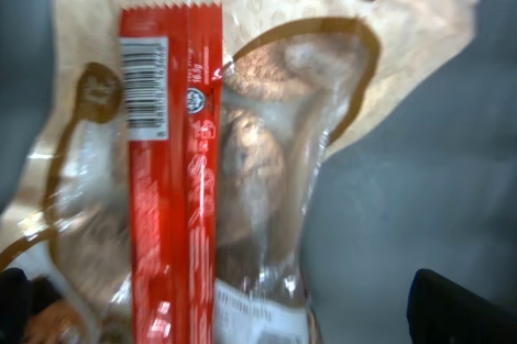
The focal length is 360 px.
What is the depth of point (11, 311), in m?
0.086
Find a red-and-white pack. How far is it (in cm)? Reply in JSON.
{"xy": [171, 34], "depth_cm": 11.0}
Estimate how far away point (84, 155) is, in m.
0.137
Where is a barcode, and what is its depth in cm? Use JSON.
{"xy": [143, 51], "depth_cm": 11.1}
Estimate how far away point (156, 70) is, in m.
0.110
